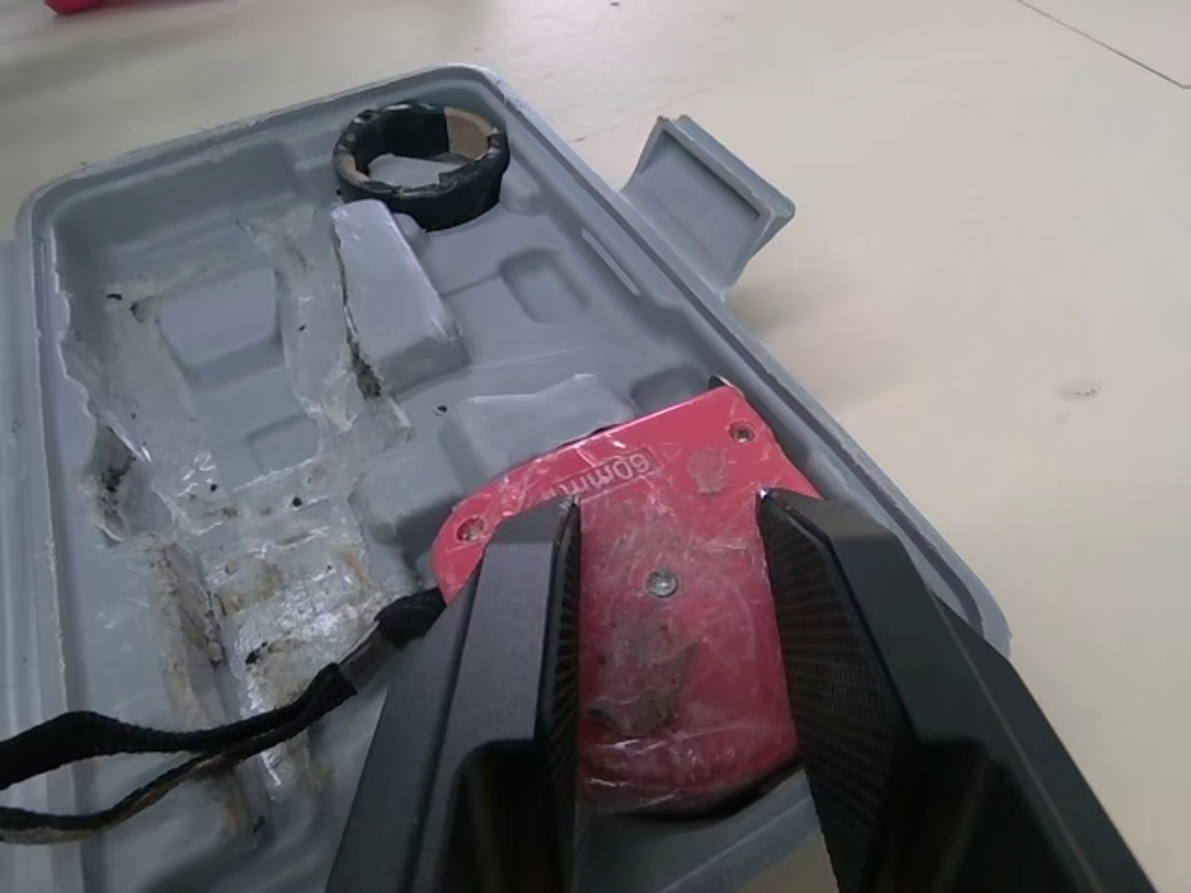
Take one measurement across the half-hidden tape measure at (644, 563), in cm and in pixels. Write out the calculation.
Real size: about 5.5 cm
Edge pixels: (560, 448), (787, 759)
Size in pixels = sqrt((787 - 560)^2 + (759 - 448)^2) = 385 px
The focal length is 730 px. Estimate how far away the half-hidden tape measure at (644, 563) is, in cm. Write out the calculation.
Distance = focal length * real size / size in pixels = 730 * 5.5 / 385 = 10.4 cm
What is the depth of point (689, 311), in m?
0.140
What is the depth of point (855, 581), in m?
0.071
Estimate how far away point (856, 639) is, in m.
0.066
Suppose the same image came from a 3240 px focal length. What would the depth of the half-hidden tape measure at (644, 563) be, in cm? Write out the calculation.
Distance = focal length * real size / size in pixels = 3240 * 5.5 / 385 = 46.3 cm
